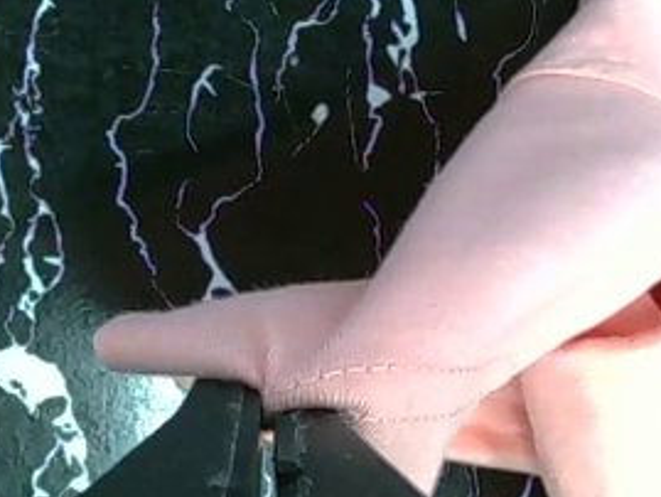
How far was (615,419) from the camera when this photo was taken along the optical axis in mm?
274

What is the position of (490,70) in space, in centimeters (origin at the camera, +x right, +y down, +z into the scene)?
(5.4, -6.1, 32.9)

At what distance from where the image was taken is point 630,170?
0.217 meters

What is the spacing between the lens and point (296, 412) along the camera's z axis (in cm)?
11.0

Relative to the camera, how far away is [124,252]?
11.29 inches

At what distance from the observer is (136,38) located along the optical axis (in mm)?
285

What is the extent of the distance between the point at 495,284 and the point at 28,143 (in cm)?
15.8

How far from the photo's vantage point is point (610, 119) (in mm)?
230

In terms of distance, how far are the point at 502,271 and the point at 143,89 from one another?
0.487ft

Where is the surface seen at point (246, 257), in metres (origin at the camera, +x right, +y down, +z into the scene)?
(-0.027, 0.003, 0.301)

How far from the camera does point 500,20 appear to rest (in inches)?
12.99

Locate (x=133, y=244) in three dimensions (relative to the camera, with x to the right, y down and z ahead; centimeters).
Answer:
(-6.0, -0.1, 28.8)

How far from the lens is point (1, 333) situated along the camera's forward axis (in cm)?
27.5

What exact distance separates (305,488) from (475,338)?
84 mm

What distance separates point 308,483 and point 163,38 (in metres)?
0.223

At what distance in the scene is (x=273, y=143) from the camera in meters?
0.302
